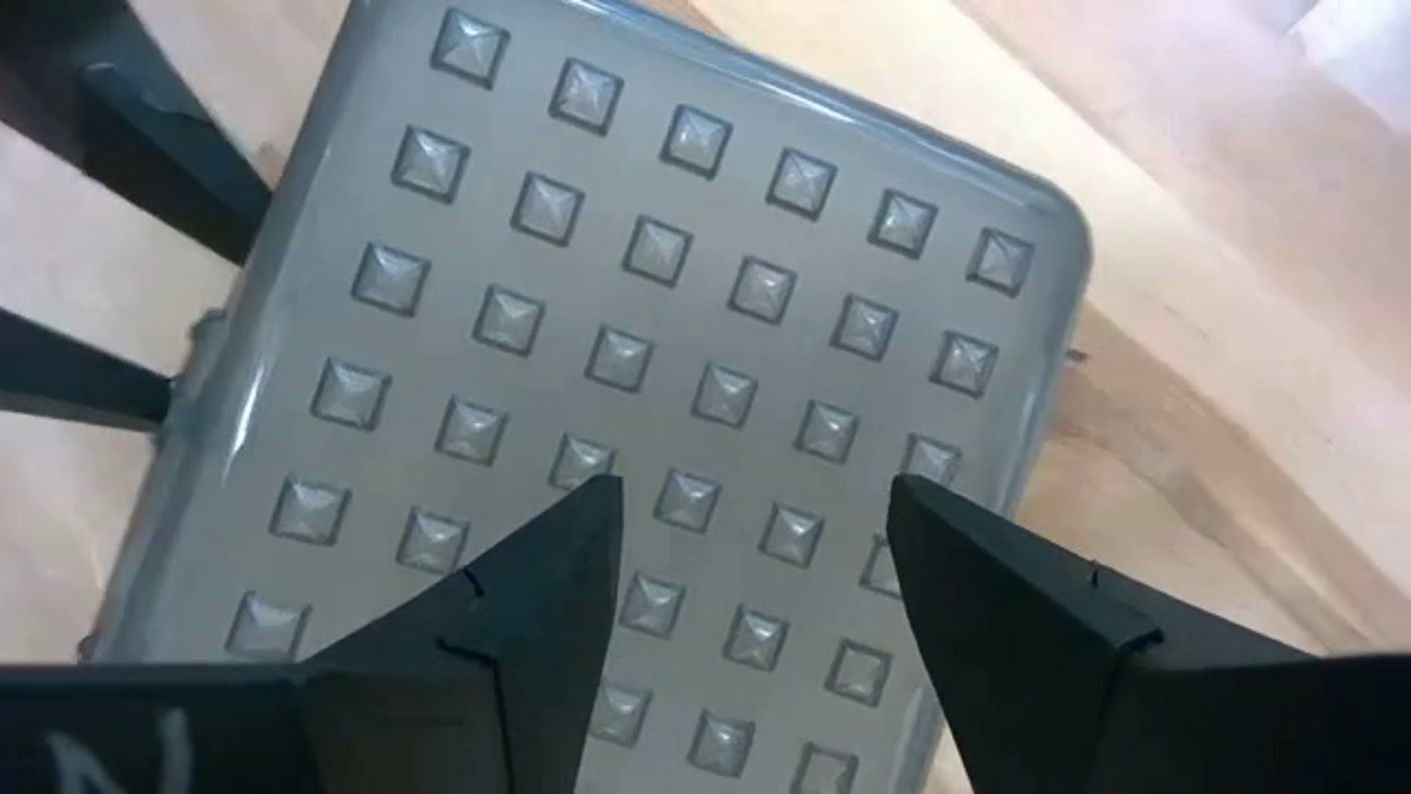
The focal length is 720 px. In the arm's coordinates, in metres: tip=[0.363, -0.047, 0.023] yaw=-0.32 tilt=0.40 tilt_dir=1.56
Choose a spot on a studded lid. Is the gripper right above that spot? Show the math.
Studded lid: pixel (686, 331)
Spot straight below the gripper: (773, 506)
Error right in the image ≈ -0.014 m
Error up in the image ≈ 0.029 m
Image right, in the arm's axes = (cos(yaw), sin(yaw)) = (cos(-0.32), sin(-0.32)) = (0.949, -0.315)
Image up, in the arm's axes = (-sin(yaw), cos(yaw)) = (0.315, 0.949)
Move = error right × image right + error up × image up = -0.014 × (0.949, -0.315) + 0.029 × (0.315, 0.949) = (-0.004, 0.032) m
New position = tip + move = (0.363, -0.047) + (-0.004, 0.032) = (0.359, -0.015) m
Distance to move = √((-0.004)² + 0.032²) = 0.032 m
Lined up (within 0.02 m)? 0.032 ≥ 0.02, so no
